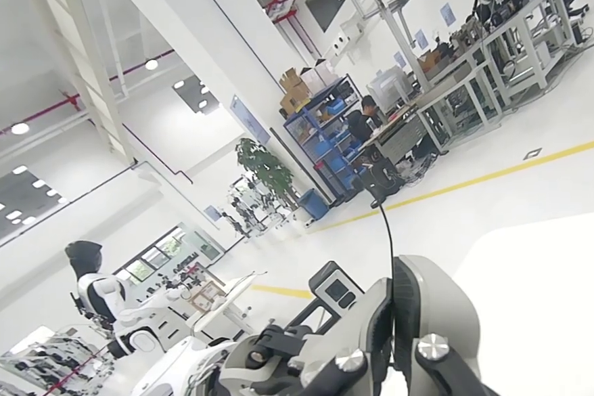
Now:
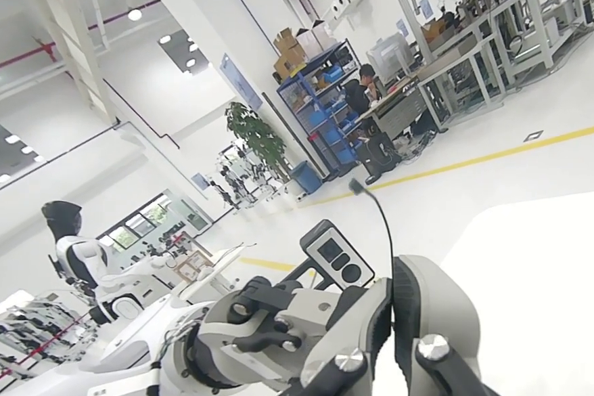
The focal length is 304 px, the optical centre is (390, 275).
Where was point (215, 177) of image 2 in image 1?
[226, 208]
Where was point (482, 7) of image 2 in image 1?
[474, 37]
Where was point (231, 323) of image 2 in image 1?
[249, 369]
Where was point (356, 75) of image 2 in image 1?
[358, 106]
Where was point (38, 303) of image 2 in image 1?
[58, 338]
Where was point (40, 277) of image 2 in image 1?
[60, 313]
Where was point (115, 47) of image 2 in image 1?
[133, 94]
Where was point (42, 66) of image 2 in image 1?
[67, 116]
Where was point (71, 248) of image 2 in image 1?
[91, 285]
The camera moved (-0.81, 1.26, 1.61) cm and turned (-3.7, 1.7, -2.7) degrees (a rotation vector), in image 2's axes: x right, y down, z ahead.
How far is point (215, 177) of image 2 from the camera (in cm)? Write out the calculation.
Same point in image 1: (226, 208)
Lens distortion: small
Without the rotation = (226, 208) rotated by (3.7, -1.7, 2.7) degrees = (215, 178)
Shift in y = 178 - 177 = 1 px, too small to triangulate
Depth by eye ~ 604.2 cm
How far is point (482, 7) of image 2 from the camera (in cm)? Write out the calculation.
Same point in image 1: (474, 37)
Lens distortion: small
Without the rotation = (474, 37) rotated by (3.7, -1.7, 2.7) degrees = (481, 10)
Shift in y = 10 - 7 = 3 px, too small to triangulate
Depth by eye ~ 330.3 cm
